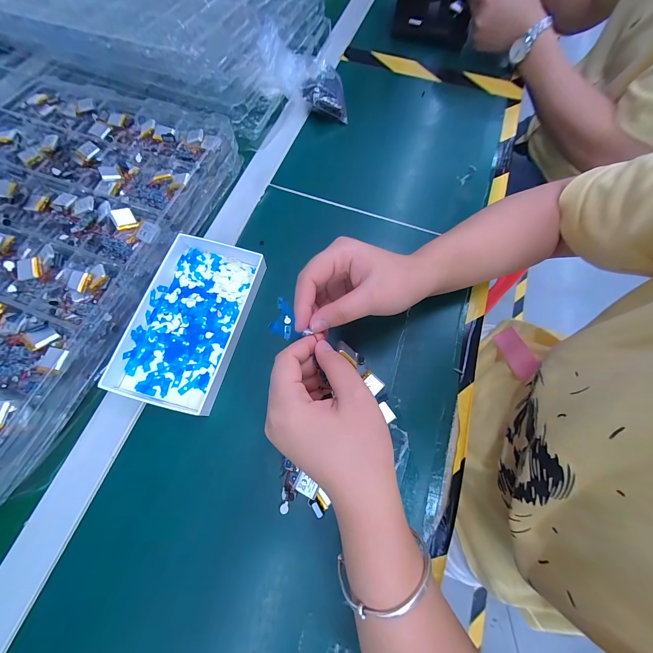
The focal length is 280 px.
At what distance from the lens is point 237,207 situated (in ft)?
1.16

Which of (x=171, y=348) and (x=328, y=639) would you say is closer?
(x=328, y=639)

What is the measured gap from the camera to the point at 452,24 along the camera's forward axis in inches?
18.61

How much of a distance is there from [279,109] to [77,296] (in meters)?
0.36

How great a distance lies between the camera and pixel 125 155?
0.34 meters

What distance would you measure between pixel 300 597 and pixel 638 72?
748 millimetres

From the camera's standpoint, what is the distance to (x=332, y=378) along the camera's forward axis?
0.615ft

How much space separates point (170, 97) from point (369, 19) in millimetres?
384

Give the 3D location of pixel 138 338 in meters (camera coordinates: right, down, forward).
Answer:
(-0.191, 0.012, 0.283)

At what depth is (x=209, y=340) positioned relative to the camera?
0.29 metres

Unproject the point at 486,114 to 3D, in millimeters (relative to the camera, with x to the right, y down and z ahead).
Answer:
(256, -340, 445)

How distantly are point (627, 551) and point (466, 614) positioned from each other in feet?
3.02

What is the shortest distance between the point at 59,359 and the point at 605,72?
2.783ft

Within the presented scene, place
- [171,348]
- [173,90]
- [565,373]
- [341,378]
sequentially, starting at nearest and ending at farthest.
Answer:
[341,378] < [565,373] < [171,348] < [173,90]

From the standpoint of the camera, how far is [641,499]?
0.18 metres

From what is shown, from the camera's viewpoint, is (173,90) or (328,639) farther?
(173,90)

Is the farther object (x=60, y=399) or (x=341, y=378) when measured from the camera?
(x=60, y=399)

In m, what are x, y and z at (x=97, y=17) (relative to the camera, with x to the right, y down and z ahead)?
(-0.297, -0.401, 0.360)

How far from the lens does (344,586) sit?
18.1cm

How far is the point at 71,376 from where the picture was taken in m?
0.26

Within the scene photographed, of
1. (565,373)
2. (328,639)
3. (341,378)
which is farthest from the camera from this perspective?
(565,373)

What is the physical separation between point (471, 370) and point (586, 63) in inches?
26.13

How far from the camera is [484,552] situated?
34.6cm
